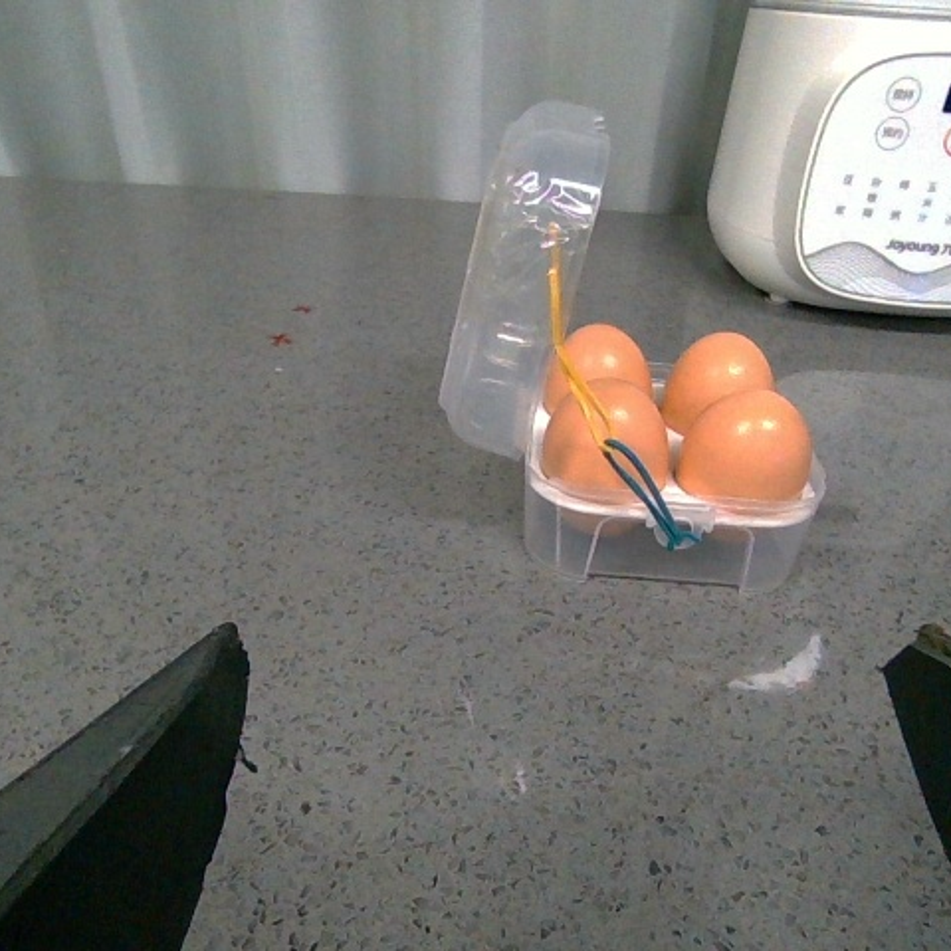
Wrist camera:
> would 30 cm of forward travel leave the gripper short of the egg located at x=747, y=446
Nope.
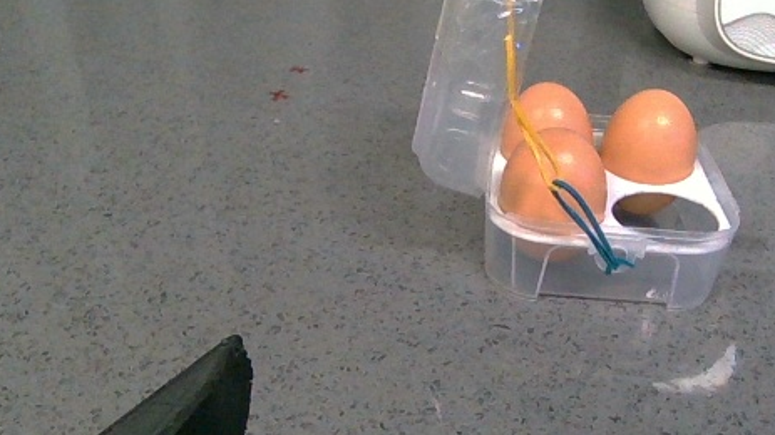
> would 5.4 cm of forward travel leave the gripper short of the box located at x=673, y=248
Yep.
